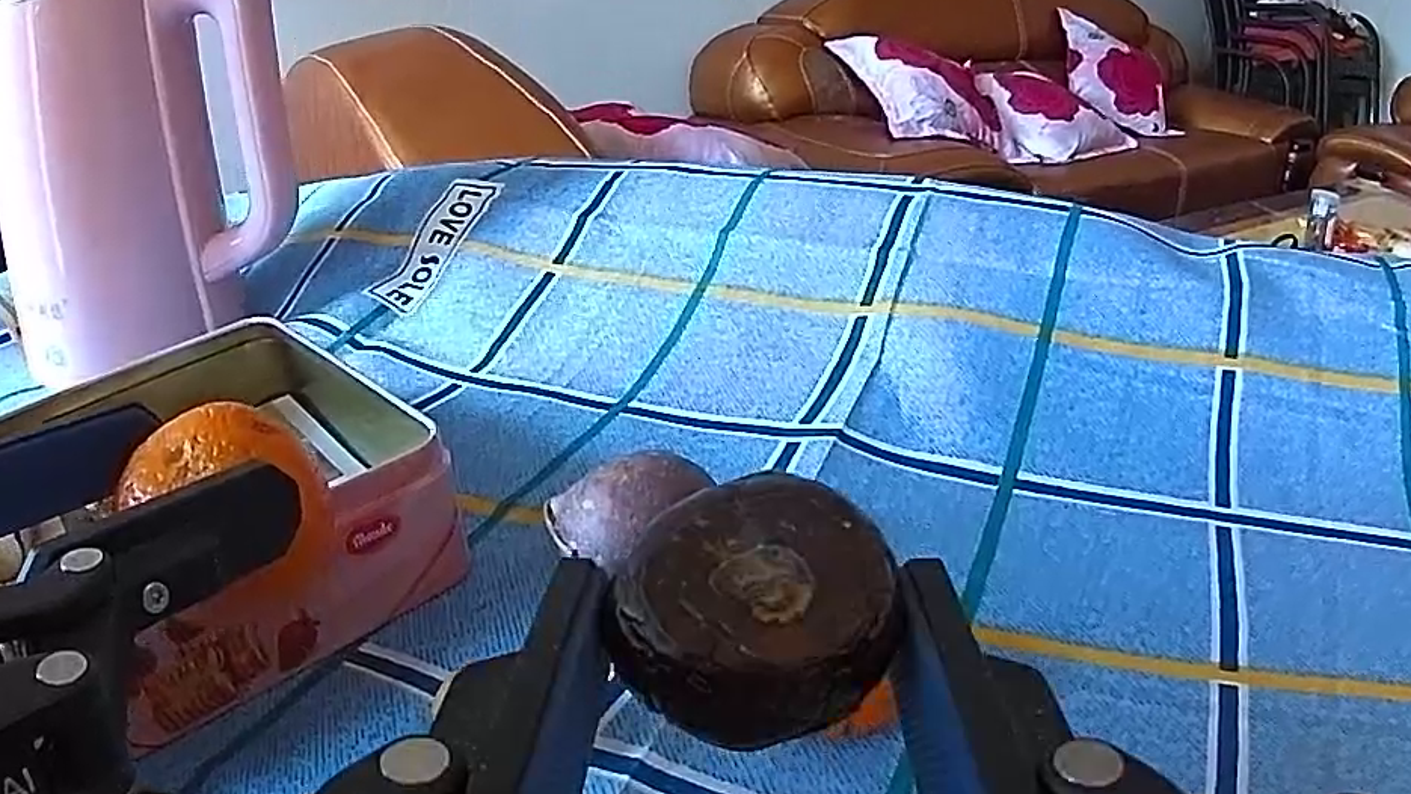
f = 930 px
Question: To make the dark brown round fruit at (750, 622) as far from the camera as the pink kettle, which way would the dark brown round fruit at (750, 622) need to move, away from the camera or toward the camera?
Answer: away from the camera

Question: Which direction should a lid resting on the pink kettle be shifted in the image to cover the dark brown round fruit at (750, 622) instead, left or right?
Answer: right

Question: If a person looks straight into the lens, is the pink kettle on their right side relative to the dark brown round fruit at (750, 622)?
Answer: yes

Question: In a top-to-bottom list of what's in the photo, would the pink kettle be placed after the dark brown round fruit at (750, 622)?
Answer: no

